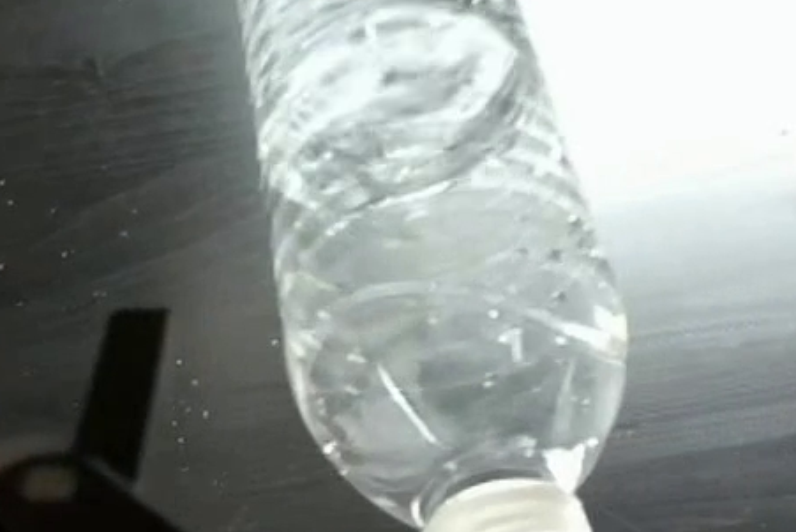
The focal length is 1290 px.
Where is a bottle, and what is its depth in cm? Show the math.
Position in the image: (443, 280)
Endpoints: (276, 277), (572, 173)
Size in the image = sqrt((572 - 276)^2 + (277 - 173)^2) = 314 px
Real size: about 6.0 cm
Depth = focal length * real size / size in the image = 1290 * 6.0 / 314 = 24.6 cm
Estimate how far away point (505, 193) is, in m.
0.235
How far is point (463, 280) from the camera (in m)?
0.225
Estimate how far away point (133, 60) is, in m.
0.371
